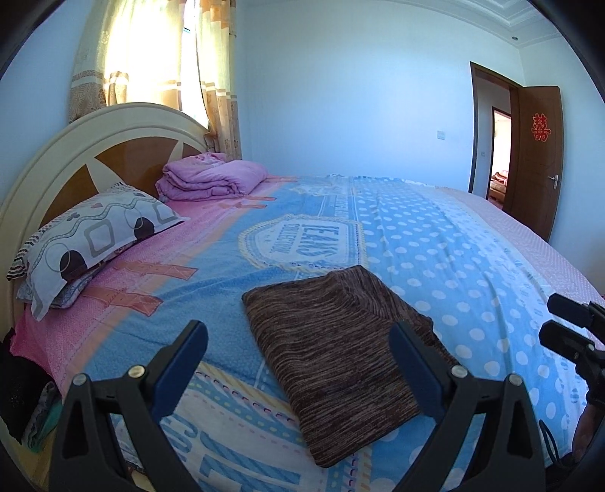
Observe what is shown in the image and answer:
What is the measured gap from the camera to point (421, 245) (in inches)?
22.18

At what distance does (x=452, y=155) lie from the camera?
190.2 centimetres

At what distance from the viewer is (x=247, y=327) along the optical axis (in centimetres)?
32.5

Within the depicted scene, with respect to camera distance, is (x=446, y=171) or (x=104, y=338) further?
(x=446, y=171)

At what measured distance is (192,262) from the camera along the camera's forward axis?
0.49m

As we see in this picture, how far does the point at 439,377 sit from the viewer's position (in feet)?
0.21

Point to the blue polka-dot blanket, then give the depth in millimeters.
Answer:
[434, 242], 572 millimeters

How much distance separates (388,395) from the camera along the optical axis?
0.651 feet

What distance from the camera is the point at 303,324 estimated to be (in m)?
0.28

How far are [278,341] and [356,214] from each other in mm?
609

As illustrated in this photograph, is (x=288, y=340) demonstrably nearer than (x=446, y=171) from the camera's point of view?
Yes

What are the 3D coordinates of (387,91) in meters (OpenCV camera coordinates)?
(0.931, -1.692, 1.767)

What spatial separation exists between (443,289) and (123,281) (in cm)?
67.6

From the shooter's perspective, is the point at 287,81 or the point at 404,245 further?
the point at 287,81

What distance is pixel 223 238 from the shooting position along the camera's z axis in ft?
1.98

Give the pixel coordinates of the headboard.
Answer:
[76, 151]

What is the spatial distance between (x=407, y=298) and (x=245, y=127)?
2.33 m

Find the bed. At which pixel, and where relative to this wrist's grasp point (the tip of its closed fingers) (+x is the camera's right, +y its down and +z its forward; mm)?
[472,265], offset (437, -17, 317)

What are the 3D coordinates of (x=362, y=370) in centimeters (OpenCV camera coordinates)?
(7.3, 12.2, 22.1)

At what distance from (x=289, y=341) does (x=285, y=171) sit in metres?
2.37
